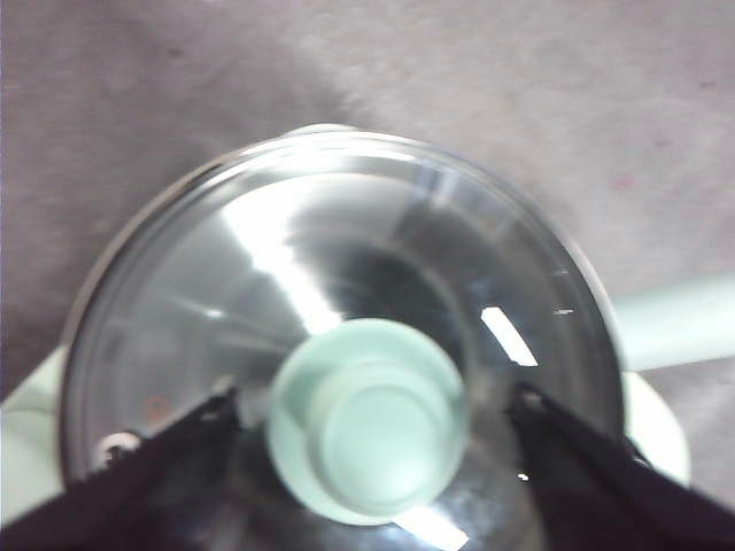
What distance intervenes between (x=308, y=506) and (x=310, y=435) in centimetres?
3.2

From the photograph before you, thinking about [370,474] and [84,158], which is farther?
[84,158]

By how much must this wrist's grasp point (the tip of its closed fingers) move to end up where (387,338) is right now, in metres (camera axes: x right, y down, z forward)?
(0.002, -0.015, 0.002)

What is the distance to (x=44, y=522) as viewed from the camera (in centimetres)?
7.2

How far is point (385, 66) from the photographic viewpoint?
0.31 meters

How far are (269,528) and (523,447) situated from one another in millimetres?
69

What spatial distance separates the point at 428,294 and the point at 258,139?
0.18 m

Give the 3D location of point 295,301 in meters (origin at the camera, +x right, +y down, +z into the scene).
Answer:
(-0.024, 0.007, 0.152)

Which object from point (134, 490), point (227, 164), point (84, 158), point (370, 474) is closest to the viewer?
point (134, 490)

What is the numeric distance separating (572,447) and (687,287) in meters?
0.14

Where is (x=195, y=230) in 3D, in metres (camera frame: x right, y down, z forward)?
(-0.050, -0.013, 0.144)

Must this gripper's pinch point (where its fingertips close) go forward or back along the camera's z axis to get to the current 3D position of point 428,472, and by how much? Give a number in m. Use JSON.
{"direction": "back", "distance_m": 0.018}

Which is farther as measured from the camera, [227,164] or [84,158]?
[84,158]

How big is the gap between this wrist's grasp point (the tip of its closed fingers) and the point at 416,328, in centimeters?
3.7

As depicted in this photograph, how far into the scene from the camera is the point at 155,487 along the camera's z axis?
84mm

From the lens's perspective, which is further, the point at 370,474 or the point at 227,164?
the point at 227,164

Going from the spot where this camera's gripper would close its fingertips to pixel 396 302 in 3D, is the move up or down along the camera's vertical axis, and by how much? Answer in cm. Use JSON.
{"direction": "up", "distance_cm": 2.2}

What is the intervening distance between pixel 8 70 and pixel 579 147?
12.80 inches

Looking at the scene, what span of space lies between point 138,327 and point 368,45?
0.751 feet

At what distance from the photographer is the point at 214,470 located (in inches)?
4.19

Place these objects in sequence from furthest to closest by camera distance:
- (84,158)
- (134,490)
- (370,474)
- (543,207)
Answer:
(543,207)
(84,158)
(370,474)
(134,490)

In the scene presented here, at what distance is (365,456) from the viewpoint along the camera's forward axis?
0.340 ft

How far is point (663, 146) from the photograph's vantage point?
0.32 metres

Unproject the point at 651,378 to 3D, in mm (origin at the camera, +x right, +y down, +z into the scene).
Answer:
(162, 60, 309)

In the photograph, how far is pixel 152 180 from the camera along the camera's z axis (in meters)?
0.28

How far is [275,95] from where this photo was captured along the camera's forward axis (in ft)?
0.98

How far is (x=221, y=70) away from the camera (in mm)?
295
